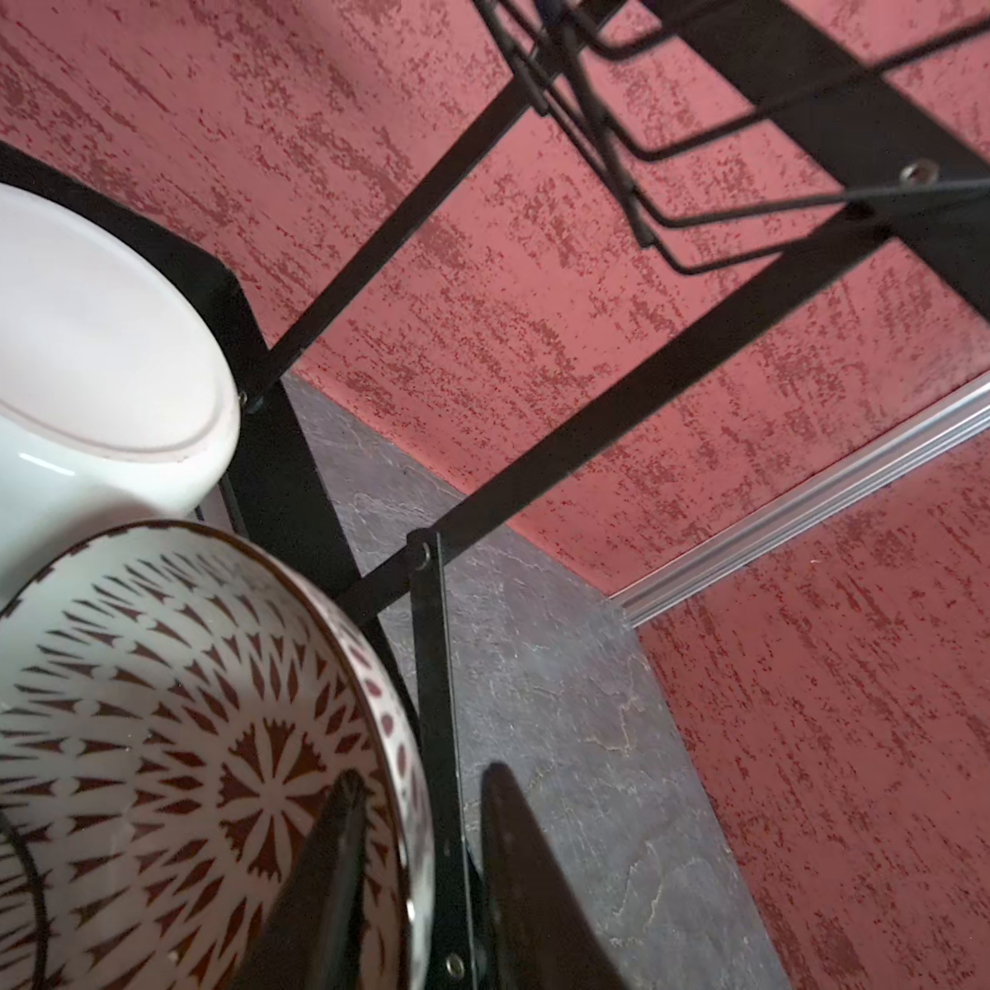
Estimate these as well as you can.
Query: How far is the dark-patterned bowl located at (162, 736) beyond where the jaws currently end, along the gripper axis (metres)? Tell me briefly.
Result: That'd be 0.033 m.
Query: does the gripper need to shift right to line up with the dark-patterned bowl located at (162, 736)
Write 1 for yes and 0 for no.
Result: 0
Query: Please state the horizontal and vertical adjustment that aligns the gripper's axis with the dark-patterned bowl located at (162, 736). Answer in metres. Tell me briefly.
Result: You'd move 0.059 m to the left and 0.024 m down.
